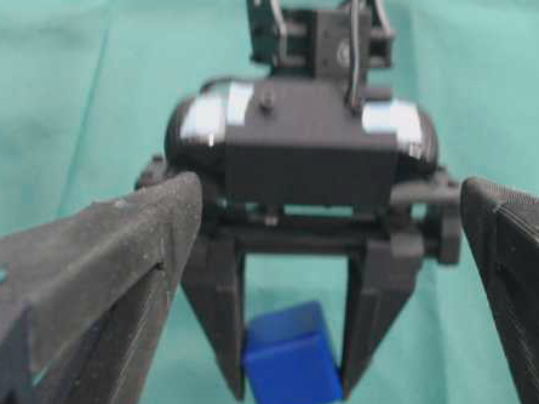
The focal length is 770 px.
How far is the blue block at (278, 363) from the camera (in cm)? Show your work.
Real size: about 3.2 cm
Endpoints: (246, 372), (331, 349)
Apparent size = sqrt((331 - 246)^2 + (372 - 349)^2) = 88 px
Depth = focal length * real size / apparent size = 770 * 3.2 / 88 = 28.0 cm
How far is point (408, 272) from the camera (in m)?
0.266
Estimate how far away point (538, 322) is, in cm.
13.6
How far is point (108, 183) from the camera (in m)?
0.498
